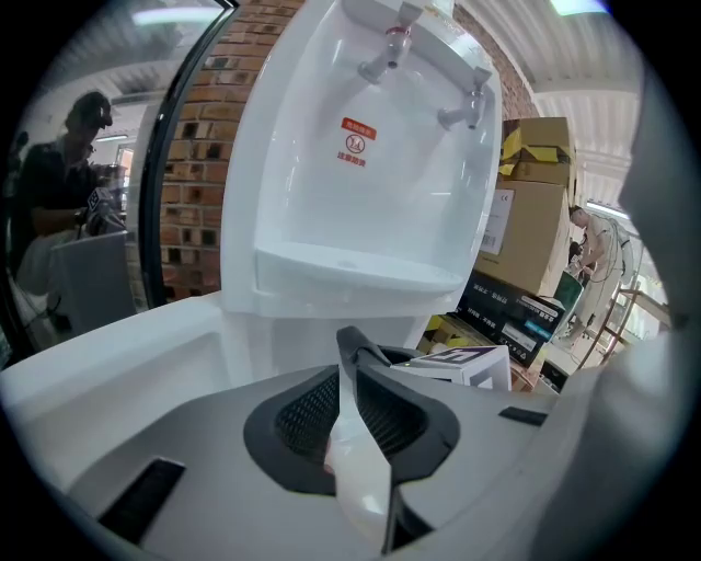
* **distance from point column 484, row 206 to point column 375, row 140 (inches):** 6.3
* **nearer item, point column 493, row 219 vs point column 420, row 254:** point column 420, row 254
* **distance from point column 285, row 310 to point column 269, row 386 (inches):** 2.4
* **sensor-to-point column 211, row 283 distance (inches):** 16.0
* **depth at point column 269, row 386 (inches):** 2.8
